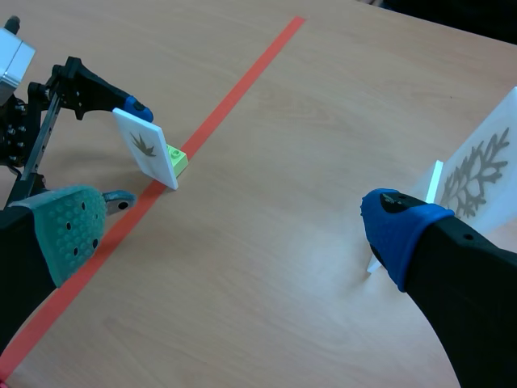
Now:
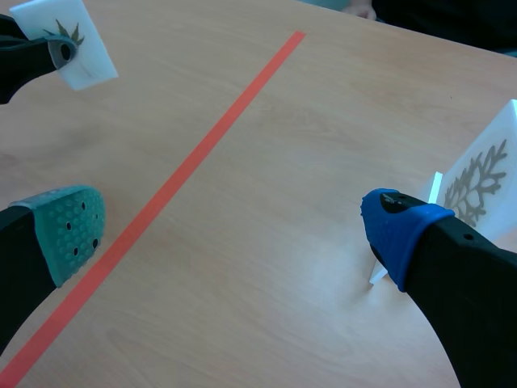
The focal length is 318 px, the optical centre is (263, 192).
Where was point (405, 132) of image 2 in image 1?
[405, 120]
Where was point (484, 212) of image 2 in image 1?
[484, 201]
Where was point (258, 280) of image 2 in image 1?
[255, 269]
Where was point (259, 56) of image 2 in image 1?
[258, 42]
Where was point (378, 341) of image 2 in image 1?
[375, 329]
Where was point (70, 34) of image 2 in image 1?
moved
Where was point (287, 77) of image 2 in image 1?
[287, 63]
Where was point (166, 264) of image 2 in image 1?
[162, 252]
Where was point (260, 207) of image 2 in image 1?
[258, 195]
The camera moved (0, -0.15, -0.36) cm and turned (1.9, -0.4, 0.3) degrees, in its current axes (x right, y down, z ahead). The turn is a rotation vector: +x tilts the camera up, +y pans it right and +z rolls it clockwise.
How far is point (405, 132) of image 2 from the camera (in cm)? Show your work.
In image 1: (405, 120)
Lens distortion: small
Without the rotation = (405, 120) rotated by (-1.9, 0.4, -0.3) degrees = (406, 130)
Disparity in y = 130 - 132 = -2 px, too small to triangulate
Estimated depth ~ 42.5 cm
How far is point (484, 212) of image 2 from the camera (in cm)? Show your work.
In image 1: (484, 201)
Lens distortion: small
Without the rotation = (484, 201) rotated by (-1.9, 0.4, -0.3) degrees = (488, 210)
Disparity in x = 488 - 484 = 4 px, too small to triangulate
Estimated depth ~ 23.6 cm
